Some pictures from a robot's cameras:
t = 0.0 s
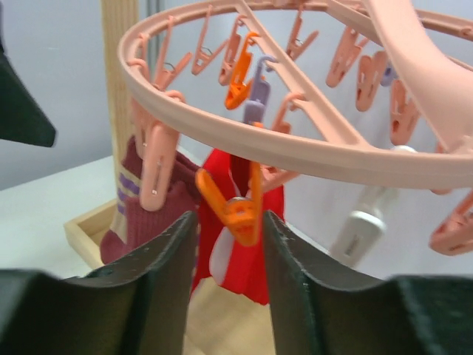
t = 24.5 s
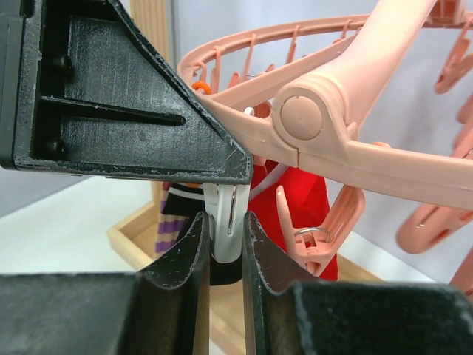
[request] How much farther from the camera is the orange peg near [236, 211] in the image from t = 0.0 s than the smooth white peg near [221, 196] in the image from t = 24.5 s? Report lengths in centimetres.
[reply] 4.4
